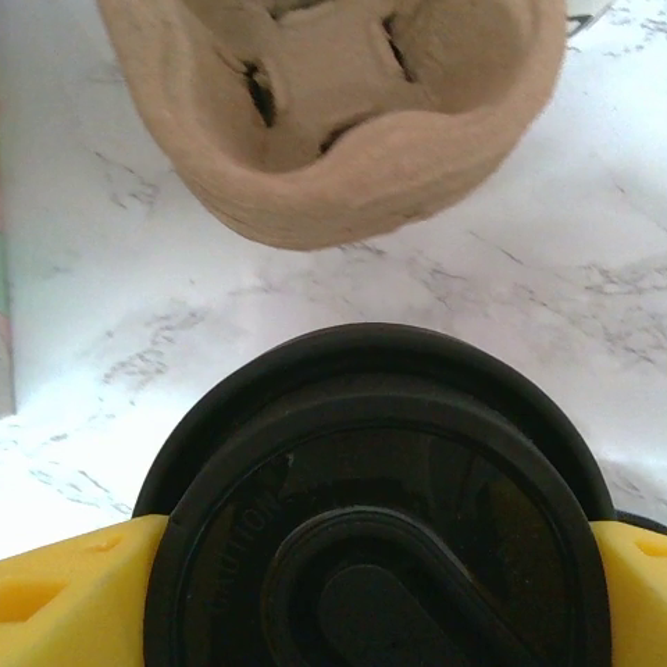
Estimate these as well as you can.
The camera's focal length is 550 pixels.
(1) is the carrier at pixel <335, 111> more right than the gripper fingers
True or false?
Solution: false
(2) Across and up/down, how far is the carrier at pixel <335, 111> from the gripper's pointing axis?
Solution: left by 0.014 m and up by 0.062 m
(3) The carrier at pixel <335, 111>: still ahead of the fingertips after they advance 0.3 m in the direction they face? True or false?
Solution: false
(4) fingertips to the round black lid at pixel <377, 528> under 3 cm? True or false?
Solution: true
